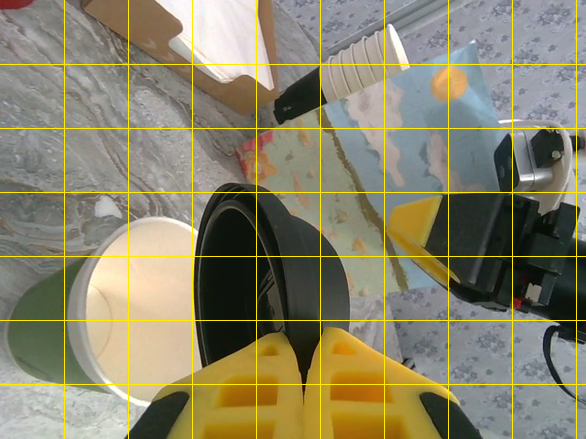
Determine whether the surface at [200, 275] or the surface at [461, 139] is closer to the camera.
the surface at [200, 275]
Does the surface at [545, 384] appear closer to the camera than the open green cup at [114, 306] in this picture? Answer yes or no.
no
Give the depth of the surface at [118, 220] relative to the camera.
11.1 inches
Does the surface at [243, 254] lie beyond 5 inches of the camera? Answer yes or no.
yes
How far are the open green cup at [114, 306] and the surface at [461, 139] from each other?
11.5 inches
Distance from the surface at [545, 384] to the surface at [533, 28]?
26.5 inches
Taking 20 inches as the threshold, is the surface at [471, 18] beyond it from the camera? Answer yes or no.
yes
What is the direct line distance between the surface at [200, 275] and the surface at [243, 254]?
0.8 inches
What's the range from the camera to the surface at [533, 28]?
26.9 inches
